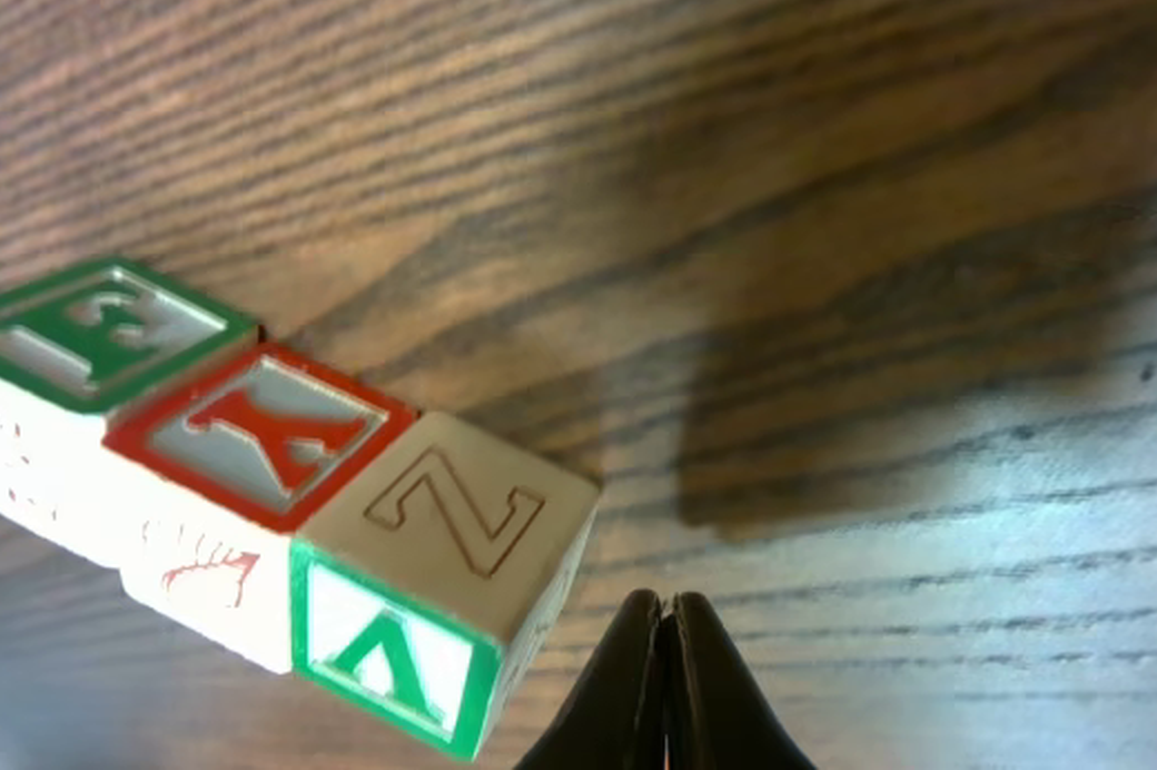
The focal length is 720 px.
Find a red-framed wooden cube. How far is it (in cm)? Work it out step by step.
Pixel: (248, 448)
Edge pixels: (167, 615), (297, 357)
Size in pixels = √((297 - 167)² + (615 - 357)²) = 289 px
Actual size ≈ 4.1 cm
Distance from the camera = focal length × actual size / size in pixels = 720 × 4.1 / 289 = 10.2 cm
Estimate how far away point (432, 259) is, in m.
0.10
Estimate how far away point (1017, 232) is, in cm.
7.4
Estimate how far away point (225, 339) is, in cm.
10.9
